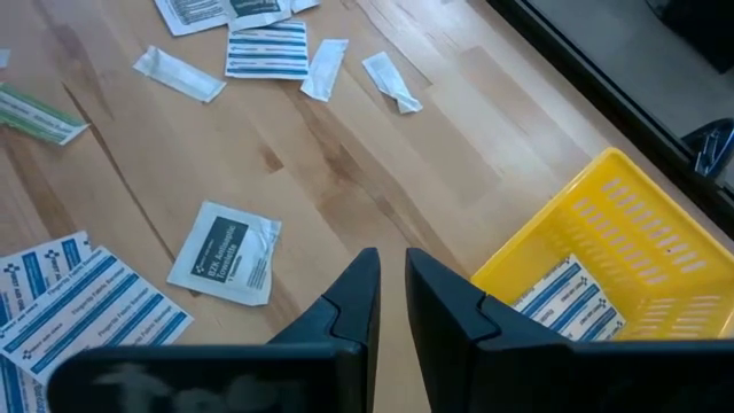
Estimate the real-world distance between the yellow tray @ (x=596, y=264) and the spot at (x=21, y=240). 356 millimetres
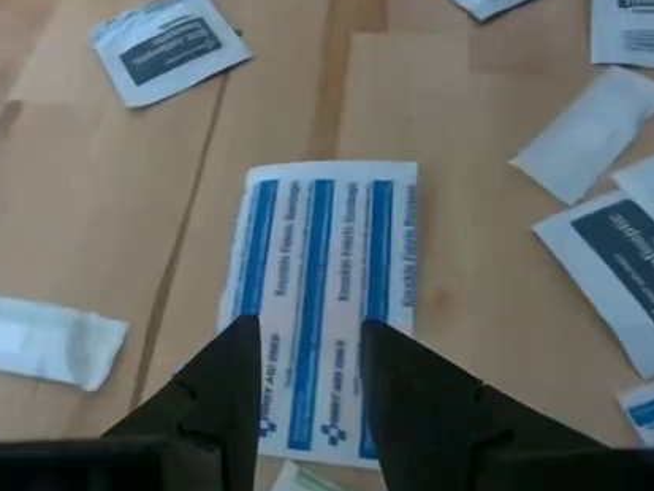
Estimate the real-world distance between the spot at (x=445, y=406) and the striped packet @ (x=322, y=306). 78 millimetres
